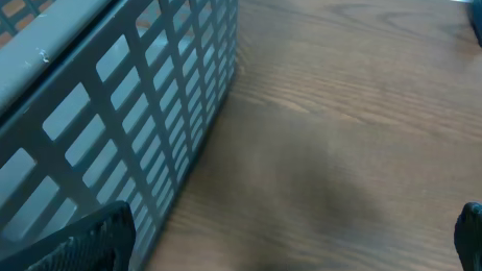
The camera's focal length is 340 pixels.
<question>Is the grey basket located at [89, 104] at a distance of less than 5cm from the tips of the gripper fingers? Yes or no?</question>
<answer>No.</answer>
